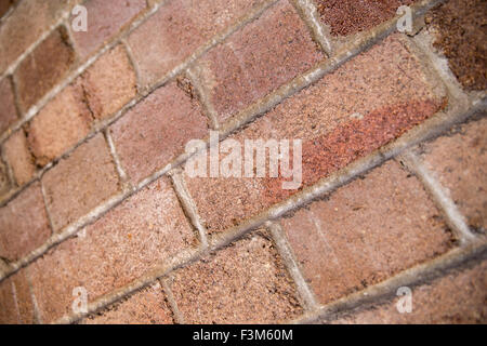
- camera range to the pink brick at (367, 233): 24.4 cm
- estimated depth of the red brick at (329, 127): 25.7 cm
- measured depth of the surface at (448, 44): 24.0 cm
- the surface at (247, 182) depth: 27.7 cm
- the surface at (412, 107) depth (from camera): 24.1 cm
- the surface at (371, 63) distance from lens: 25.3 cm
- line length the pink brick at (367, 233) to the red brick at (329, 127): 8.4 cm
